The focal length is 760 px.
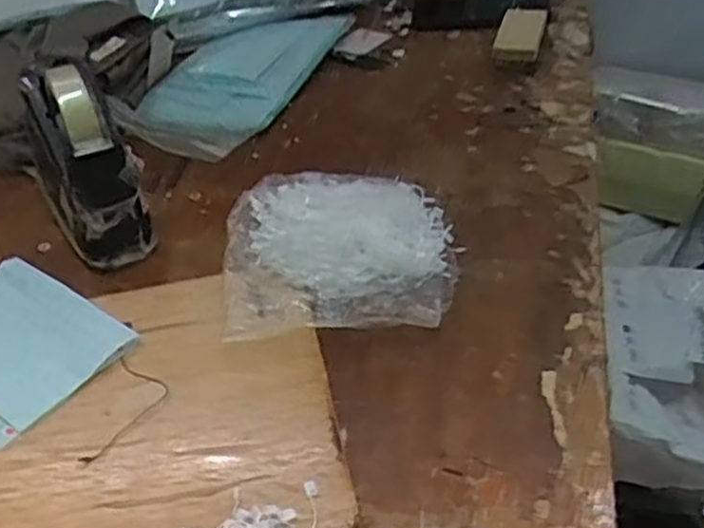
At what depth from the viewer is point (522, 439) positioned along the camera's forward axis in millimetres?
458

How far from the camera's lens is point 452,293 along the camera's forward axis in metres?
0.550

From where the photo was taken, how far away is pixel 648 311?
901 mm

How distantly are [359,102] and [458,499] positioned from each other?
49.6 centimetres

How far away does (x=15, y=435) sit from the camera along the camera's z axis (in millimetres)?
477

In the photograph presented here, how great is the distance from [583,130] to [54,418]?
1.730 ft

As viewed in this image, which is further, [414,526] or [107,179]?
[107,179]

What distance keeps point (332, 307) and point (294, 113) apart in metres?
0.329

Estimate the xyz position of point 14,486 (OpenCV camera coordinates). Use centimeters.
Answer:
(-20.8, 13.7, 44.3)

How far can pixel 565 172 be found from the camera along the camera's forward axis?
675mm

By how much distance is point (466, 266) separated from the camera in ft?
1.900

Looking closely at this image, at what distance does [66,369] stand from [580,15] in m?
0.707

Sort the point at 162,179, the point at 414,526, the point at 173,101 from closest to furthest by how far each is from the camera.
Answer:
the point at 414,526 < the point at 162,179 < the point at 173,101

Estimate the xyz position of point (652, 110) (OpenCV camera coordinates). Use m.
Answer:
(0.446, -0.225, 1.185)

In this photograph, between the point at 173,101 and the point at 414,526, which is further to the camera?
the point at 173,101

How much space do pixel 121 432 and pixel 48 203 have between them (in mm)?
296

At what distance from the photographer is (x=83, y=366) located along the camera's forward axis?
0.515m

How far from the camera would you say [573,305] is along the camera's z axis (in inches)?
21.50

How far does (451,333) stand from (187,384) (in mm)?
185

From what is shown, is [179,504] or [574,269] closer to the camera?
[179,504]

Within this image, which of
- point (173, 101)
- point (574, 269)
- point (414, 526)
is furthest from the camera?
point (173, 101)

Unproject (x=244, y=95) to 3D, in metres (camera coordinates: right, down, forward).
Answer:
(-0.112, -0.173, 0.798)

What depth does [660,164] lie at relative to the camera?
1190 millimetres
